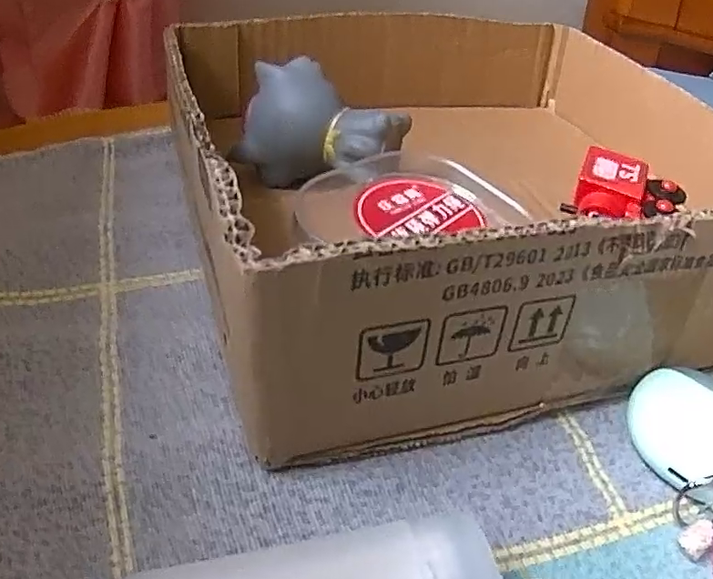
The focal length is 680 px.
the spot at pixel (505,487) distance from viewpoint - 0.203 m
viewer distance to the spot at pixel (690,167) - 0.324 m
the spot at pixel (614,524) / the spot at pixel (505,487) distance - 0.038 m
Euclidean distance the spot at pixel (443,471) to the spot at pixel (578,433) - 0.054 m
